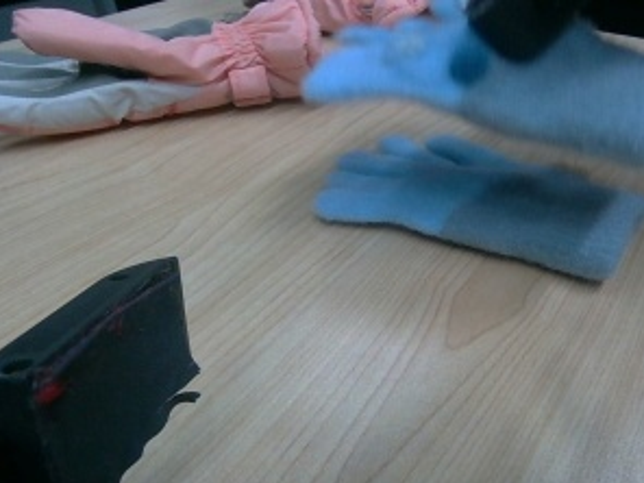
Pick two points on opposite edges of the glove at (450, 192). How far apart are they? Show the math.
Physical size ≈ 13.1 cm
Edges: (339, 168), (632, 233)
Size in pixels = √((632 - 339)² + (233 - 168)²) = 300 px
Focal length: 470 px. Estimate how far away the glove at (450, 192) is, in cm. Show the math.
Depth = focal length · physical size / size in pixels = 470 · 13.1 / 300 = 20.5 cm
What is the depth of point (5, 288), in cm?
17.8
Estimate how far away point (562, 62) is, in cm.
14.7
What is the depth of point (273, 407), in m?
0.14
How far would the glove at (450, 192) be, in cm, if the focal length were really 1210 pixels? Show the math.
Depth = focal length · physical size / size in pixels = 1210 · 13.1 / 300 = 52.8 cm
